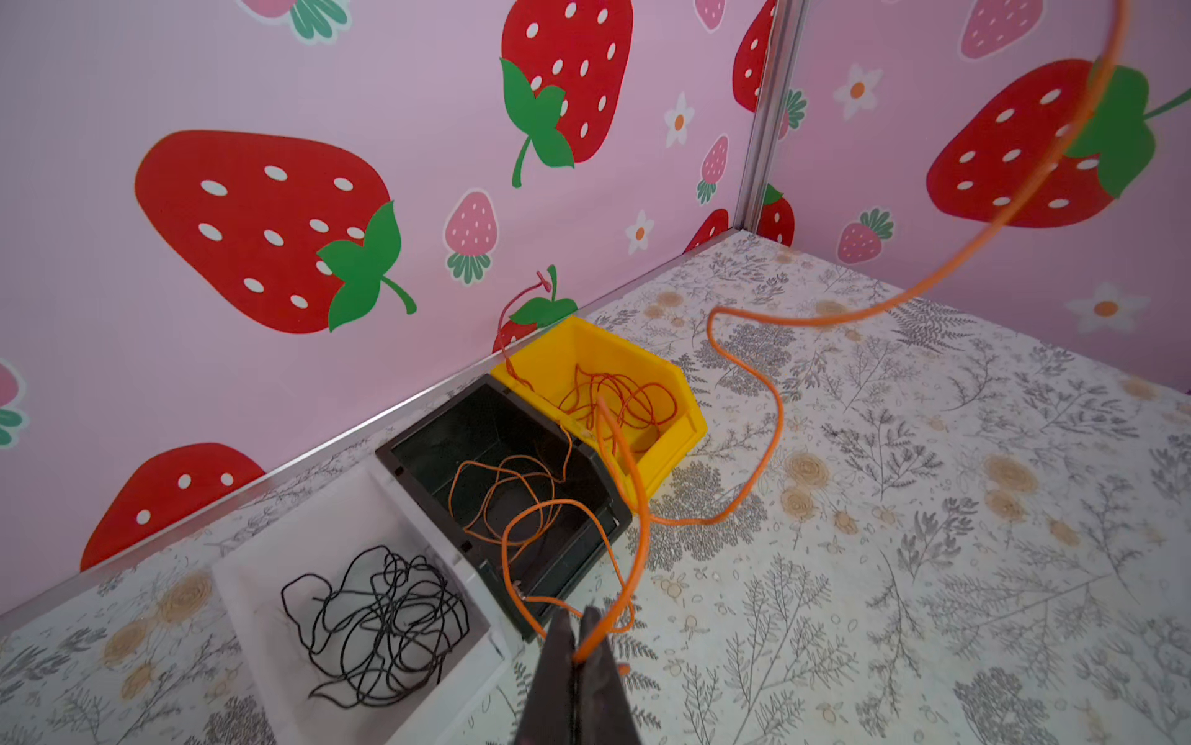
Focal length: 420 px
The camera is 34cm above the table.
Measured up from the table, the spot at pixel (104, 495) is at 4cm.
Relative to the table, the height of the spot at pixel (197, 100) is 29cm.
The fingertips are 24cm off the table.
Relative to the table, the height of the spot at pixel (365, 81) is 29cm.
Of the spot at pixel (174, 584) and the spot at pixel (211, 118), the spot at pixel (211, 118) is higher.
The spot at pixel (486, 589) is 7cm above the table.
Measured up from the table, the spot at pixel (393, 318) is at 8cm.
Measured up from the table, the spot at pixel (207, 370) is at 11cm.
